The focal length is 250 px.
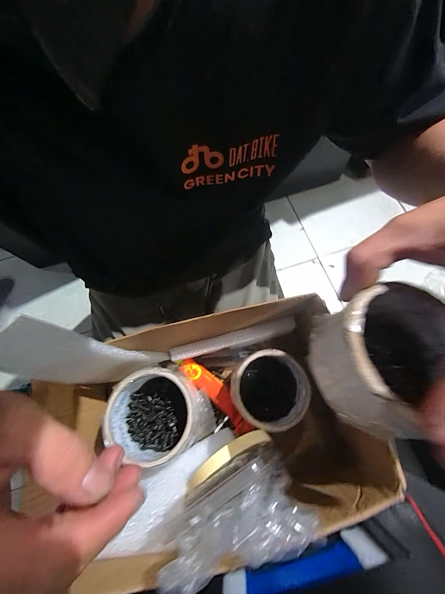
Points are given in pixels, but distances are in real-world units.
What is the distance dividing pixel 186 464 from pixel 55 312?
0.891 meters

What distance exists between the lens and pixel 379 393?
0.123 meters

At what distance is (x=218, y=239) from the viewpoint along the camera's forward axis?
1.308 feet

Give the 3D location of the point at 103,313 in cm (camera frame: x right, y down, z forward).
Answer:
(-19.0, 2.6, 39.4)

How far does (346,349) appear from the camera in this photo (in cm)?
13.7

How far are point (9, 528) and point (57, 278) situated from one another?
3.649 feet

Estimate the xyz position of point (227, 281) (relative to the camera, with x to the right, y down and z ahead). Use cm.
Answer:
(0.8, -2.6, 40.9)

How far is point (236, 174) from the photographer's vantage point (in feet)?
0.868

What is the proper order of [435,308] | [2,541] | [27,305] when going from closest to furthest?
[2,541], [435,308], [27,305]

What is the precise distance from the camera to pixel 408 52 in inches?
8.06

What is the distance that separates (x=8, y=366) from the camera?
0.213 m

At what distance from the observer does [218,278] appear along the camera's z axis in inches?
16.36

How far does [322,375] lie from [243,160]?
0.700 ft

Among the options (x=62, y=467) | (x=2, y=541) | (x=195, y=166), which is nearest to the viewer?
(x=2, y=541)

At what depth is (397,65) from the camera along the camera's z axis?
20.7cm

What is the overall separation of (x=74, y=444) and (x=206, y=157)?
24.4 cm

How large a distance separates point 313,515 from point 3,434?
0.673 ft

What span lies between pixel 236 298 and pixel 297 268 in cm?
62.7

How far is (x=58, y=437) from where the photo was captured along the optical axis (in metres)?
0.124

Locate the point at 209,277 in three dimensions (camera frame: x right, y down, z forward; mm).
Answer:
(-22, -33, 413)

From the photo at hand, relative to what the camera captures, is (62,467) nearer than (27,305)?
Yes

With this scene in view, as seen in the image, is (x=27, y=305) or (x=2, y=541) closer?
(x=2, y=541)

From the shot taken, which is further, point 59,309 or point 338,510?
point 59,309
